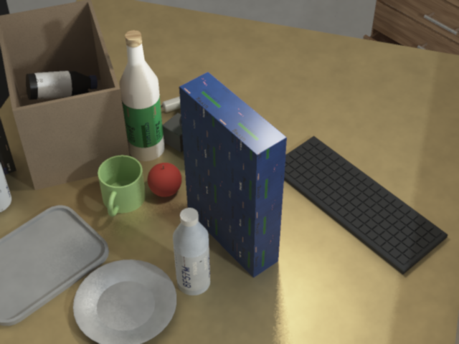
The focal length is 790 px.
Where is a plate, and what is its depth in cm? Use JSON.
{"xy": [125, 302], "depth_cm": 142.3}
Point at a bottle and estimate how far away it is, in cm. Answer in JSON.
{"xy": [191, 254], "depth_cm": 134.5}
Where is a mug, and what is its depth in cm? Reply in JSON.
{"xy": [122, 176], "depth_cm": 161.3}
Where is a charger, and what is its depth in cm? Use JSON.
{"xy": [171, 104], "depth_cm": 174.8}
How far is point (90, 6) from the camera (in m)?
1.663
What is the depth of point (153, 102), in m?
1.559
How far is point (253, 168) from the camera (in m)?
1.250
